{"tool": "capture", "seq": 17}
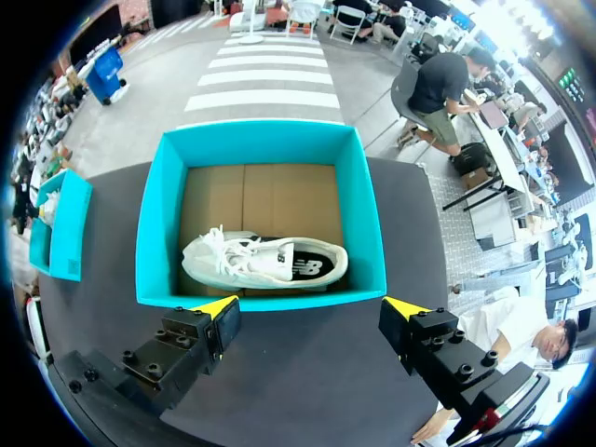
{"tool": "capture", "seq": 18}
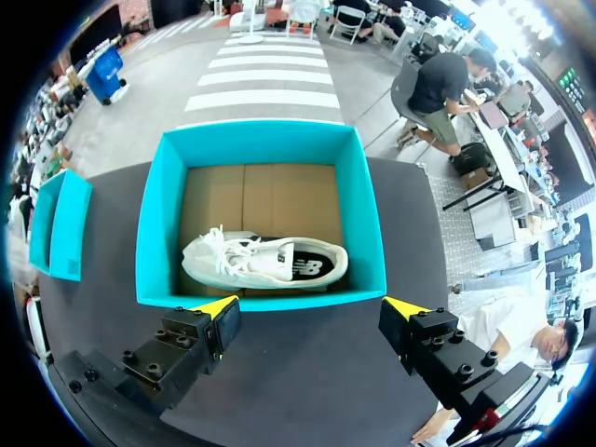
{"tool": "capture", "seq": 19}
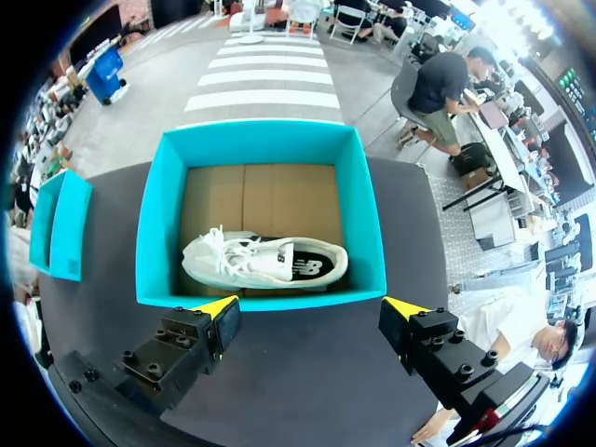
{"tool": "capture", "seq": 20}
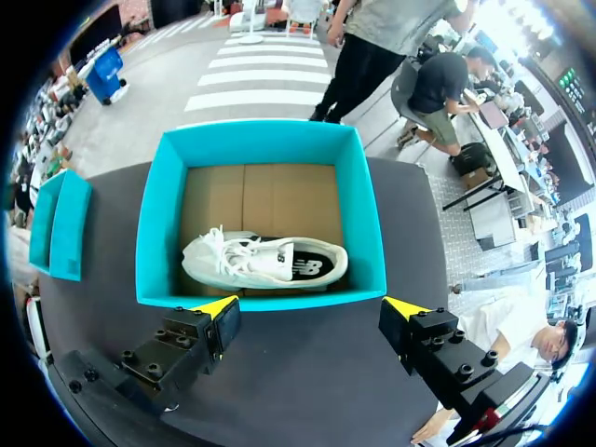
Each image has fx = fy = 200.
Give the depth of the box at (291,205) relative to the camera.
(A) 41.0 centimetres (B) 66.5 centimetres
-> A
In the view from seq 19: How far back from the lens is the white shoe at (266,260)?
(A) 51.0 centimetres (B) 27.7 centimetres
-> B
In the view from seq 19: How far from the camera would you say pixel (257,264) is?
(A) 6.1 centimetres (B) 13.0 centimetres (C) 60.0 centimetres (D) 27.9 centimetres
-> D
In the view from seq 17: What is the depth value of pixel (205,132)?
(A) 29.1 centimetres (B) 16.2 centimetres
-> A
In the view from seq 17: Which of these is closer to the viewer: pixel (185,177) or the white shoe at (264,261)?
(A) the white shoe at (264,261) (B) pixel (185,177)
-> A
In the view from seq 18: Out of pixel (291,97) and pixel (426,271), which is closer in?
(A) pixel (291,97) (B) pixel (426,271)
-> B
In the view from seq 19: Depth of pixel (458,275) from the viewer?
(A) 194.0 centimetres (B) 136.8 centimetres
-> B
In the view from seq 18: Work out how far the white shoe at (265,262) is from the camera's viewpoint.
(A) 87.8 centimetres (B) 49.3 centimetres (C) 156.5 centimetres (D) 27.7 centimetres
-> D
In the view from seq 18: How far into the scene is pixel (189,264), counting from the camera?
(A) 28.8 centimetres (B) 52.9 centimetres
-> A
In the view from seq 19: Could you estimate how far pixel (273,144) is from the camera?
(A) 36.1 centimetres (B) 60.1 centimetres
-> A
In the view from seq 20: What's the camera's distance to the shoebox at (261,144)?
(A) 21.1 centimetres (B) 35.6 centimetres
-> B
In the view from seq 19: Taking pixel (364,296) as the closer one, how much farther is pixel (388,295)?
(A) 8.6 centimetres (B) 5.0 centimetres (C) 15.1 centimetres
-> C
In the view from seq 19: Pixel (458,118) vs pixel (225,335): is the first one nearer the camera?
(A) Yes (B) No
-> B
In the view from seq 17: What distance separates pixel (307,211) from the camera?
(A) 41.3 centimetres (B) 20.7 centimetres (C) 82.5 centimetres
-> A
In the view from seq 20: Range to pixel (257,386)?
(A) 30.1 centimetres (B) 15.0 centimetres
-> A
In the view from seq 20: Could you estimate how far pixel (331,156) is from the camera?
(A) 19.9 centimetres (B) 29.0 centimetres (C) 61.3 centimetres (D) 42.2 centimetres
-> D
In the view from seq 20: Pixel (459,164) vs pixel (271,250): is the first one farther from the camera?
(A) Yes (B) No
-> A
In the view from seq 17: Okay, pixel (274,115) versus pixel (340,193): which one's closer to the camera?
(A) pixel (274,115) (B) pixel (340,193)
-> B
